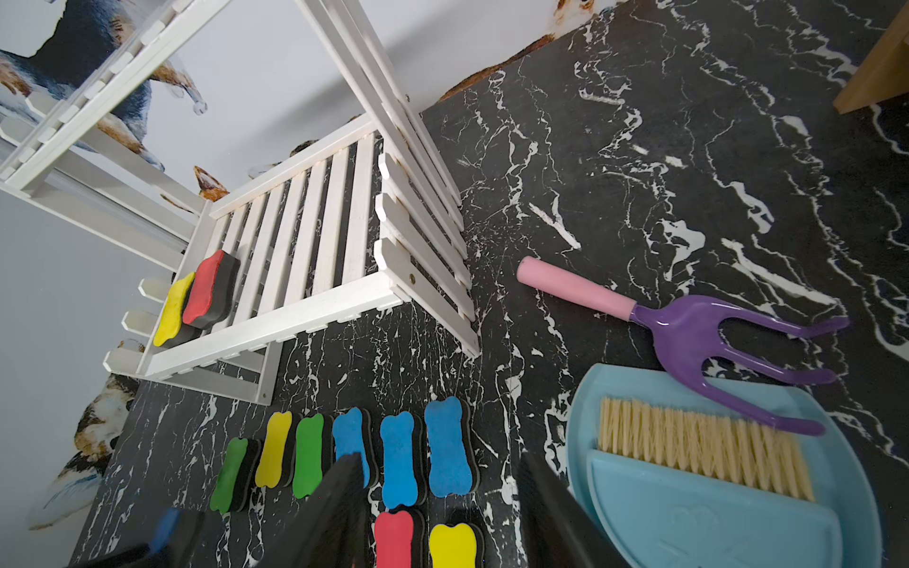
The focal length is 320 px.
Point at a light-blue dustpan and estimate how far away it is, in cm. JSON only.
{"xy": [673, 517], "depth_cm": 19.9}
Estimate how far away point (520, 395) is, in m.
0.28
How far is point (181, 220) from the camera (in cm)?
37.4
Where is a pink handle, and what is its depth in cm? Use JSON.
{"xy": [560, 282], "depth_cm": 28.6}
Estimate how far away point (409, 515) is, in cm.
26.4
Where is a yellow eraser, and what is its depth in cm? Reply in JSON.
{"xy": [452, 541], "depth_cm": 24.6}
